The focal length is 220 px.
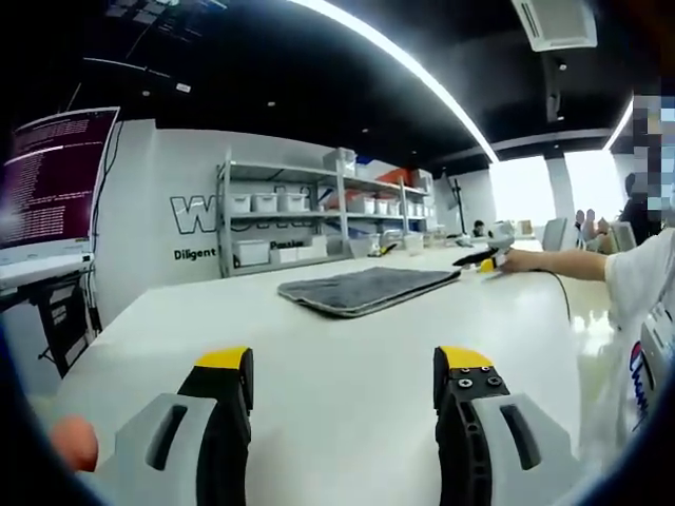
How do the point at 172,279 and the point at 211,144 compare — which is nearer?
the point at 172,279

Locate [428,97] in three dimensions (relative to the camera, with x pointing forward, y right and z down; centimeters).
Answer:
(256.8, 130.6, -231.7)

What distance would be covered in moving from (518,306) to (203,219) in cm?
287.1

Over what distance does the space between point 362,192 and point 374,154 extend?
0.962 meters

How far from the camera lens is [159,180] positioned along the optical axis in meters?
1.884

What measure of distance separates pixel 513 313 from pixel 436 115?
3952 mm

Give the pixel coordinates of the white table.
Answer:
(338,348)

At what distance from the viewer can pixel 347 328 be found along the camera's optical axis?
29.5 centimetres

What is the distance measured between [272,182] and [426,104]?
2667 mm

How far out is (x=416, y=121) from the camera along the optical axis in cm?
325.6

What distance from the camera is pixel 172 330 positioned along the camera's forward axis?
0.923 feet

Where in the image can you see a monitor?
(47, 179)

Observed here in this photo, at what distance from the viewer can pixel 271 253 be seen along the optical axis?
8.339ft

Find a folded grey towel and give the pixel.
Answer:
[364, 289]

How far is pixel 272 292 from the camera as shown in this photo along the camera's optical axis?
58.3 cm

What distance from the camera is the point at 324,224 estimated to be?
350.5cm

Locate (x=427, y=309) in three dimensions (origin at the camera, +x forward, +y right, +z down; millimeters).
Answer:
(333, 138, 92)

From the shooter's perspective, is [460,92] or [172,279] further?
[460,92]

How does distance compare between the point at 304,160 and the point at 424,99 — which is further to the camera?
the point at 304,160

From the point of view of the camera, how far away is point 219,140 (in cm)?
244.0
